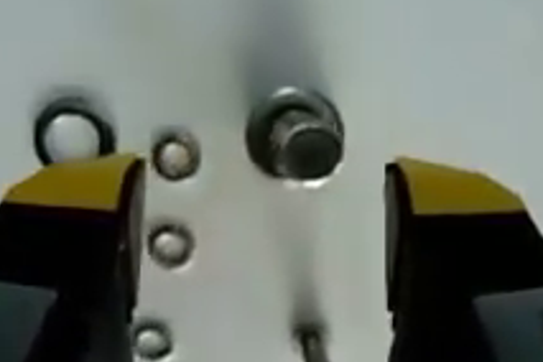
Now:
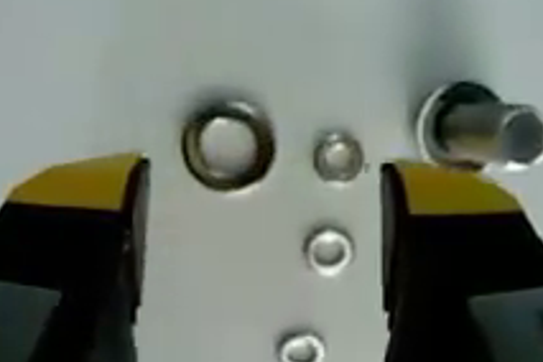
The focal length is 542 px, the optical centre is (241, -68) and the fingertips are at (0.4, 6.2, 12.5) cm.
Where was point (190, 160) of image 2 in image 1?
[41, 153]
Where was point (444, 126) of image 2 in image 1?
[272, 133]
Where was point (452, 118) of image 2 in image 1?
[274, 128]
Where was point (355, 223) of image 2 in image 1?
[198, 222]
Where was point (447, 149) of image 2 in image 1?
[267, 159]
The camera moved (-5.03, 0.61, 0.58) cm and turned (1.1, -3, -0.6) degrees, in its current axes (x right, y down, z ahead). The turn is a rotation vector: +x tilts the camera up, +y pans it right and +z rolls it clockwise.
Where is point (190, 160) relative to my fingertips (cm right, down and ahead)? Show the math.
Same point in image 1: (41, 153)
Lens distortion: too large to triangulate
Depth ≈ 19.1 cm
Right of the camera ≈ -1.9 cm
Down from the camera ≈ 8.6 cm
From the fingertips = (right, down, depth) - fingertips = (-1.9, 8.6, 19.1) - (0.4, 6.2, 12.5) = (-2.3, 2.4, 6.6) cm
Would closing now pinch that exact spot? no
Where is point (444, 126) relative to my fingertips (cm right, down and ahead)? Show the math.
Same point in image 1: (272, 133)
Lens distortion: too large to triangulate
Depth ≈ 17.0 cm
Right of the camera ≈ 7.0 cm
Down from the camera ≈ 6.7 cm
From the fingertips = (right, down, depth) - fingertips = (7.0, 6.7, 17.0) - (0.4, 6.2, 12.5) = (6.6, 0.5, 4.5) cm
Would closing now pinch that exact spot? no
